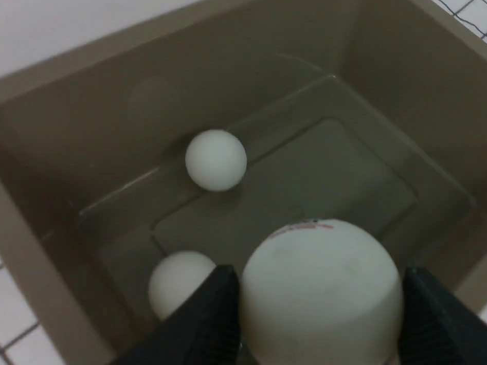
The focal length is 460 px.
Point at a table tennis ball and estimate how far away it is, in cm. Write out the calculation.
Pixel: (321, 291)
Edges: (240, 292), (401, 292)
Size in the image = 401 − 240 = 161 px
True size ≈ 3.8 cm
Depth = focal length × true size / size in the image = 460 × 3.8 / 161 = 10.9 cm
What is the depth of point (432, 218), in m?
0.353
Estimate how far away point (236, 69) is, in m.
0.325
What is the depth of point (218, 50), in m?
0.299
